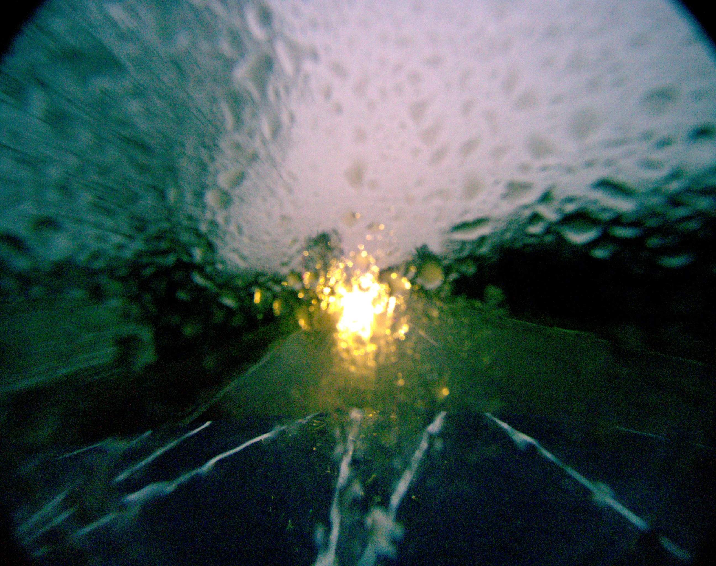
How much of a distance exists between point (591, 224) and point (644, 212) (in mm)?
1855

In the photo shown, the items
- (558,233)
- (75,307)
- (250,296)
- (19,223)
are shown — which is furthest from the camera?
(75,307)

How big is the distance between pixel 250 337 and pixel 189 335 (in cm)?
187

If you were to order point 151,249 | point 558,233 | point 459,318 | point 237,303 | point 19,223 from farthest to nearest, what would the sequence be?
point 558,233, point 459,318, point 237,303, point 151,249, point 19,223

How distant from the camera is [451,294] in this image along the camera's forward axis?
28.5 metres

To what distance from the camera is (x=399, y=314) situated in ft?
43.1

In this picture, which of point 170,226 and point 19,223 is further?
point 170,226

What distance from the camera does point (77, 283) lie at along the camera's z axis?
71.8 m

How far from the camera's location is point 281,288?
48.6ft

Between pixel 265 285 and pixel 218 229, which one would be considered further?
pixel 265 285

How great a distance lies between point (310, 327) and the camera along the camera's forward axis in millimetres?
10007

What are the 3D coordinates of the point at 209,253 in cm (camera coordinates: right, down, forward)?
(-509, -110, 855)

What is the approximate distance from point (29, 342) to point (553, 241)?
33.5 metres

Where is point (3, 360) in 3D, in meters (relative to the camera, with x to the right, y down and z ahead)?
(-18.28, 3.81, 12.90)

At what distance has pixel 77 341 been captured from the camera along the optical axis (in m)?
16.9

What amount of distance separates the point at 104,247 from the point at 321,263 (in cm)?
2952

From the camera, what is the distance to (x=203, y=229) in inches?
317

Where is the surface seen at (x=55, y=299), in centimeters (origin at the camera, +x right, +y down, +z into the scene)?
(-7500, 331, 6214)

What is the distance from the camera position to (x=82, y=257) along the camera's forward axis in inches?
232

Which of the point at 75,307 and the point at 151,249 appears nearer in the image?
the point at 151,249

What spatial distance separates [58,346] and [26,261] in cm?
1719

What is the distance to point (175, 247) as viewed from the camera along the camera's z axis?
23.2ft

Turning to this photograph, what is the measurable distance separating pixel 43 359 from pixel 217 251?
12759mm
